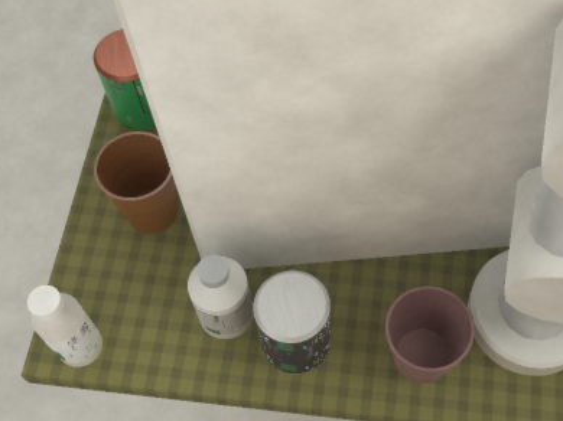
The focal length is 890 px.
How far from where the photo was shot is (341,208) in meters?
0.882

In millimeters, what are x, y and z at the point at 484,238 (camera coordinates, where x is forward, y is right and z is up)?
(970, 224, -31)

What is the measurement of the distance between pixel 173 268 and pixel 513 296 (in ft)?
1.297

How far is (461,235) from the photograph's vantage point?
959mm

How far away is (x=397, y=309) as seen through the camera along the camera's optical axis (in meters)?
0.891

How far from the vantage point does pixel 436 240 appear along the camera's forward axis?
38.00 inches

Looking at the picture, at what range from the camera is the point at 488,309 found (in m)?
0.925

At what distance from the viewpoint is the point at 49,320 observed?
2.829 ft

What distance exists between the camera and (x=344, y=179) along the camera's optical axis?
0.829m

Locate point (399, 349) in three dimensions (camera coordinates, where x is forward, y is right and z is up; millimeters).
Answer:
(944, 125, -148)

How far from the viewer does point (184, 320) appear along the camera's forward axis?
978 millimetres
